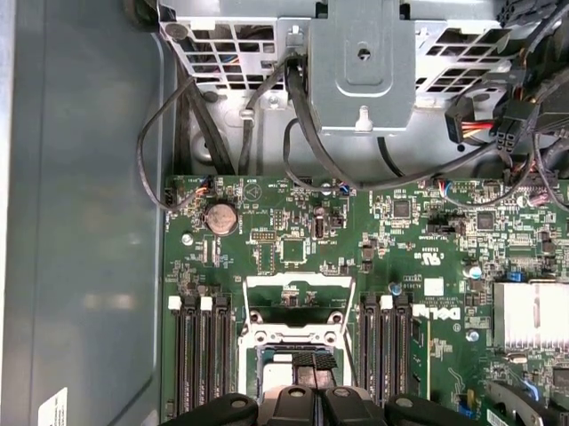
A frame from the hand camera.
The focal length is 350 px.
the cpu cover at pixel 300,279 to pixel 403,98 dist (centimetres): 13
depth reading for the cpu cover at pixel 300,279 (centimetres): 24
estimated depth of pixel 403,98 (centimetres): 16
